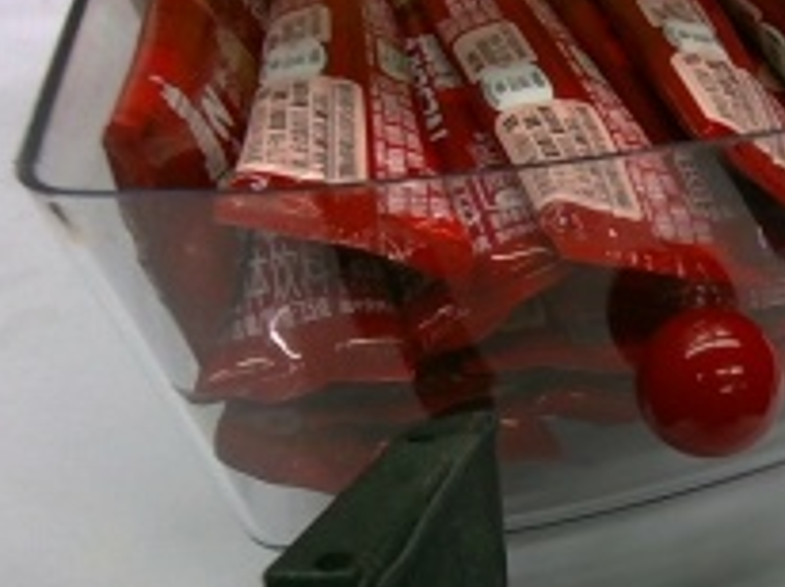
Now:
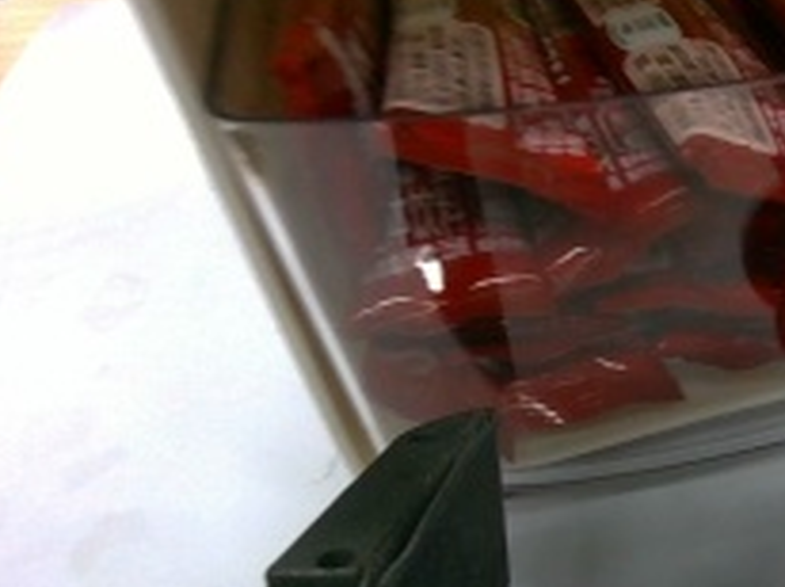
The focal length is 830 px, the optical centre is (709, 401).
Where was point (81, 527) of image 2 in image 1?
[1, 320]
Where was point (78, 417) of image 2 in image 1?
out of view
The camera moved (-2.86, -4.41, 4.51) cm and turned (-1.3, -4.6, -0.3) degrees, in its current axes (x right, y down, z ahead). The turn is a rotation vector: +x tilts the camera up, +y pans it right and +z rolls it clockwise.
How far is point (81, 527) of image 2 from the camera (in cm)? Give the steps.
Same point in image 1: (1, 320)
Lens distortion: too large to triangulate
Depth ~ 14.1 cm
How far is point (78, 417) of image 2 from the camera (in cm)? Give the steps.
Same point in image 1: out of view, so can't triangulate
Depth ~ 15.8 cm
